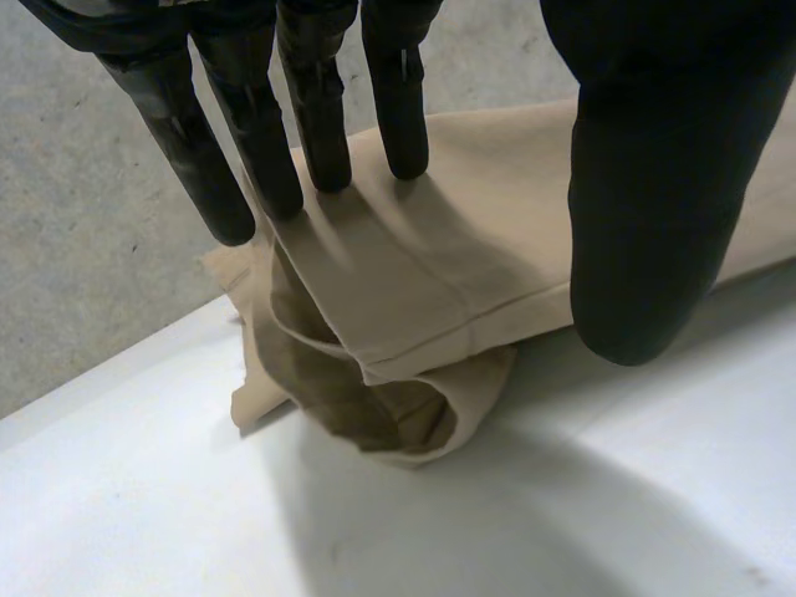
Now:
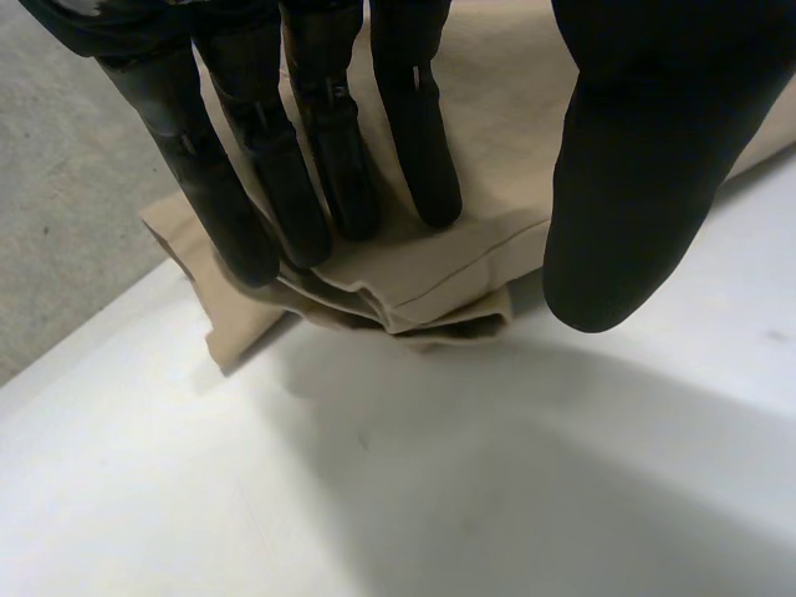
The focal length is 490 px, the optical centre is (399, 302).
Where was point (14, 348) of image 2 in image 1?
[86, 349]
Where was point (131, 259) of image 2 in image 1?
[201, 284]
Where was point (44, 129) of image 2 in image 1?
[151, 161]
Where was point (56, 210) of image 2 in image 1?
[146, 232]
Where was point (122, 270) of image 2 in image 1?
[192, 293]
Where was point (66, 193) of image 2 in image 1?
[158, 217]
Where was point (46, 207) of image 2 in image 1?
[139, 227]
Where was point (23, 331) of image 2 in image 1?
[96, 334]
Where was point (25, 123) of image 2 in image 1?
[137, 154]
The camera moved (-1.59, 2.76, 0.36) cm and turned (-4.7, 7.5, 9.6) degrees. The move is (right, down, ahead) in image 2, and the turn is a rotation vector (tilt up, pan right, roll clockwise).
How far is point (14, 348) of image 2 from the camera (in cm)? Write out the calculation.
In image 1: (86, 349)
Lens distortion: small
With the camera's turn undone = (86, 349) rotated by (4.7, -7.5, -9.6) degrees = (1, 373)
Parallax in y = 373 - 348 = 25 px
Pixels from centre = 373 - 302 = 71 px
Depth = (focal length * move down - pixels from centre * move ahead) / parallax = (490 * 2.76 - 71 * 0.36) / 25 = (1352.4 - 25.56) / 25 = 1326.84 / 25 = 53.1 cm
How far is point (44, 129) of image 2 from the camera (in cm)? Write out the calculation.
In image 1: (151, 161)
Lens distortion: small
With the camera's turn undone = (151, 161) rotated by (4.7, -7.5, -9.6) degrees = (30, 157)
Parallax in y = 157 - 129 = 28 px
Pixels from centre = 157 - 302 = -145 px
Depth = (focal length * move down - pixels from centre * move ahead) / parallax = (490 * 2.76 - (-145) * 0.36) / 28 = (1352.4 - (-52.2)) / 28 = 1404.6 / 28 = 50.2 cm
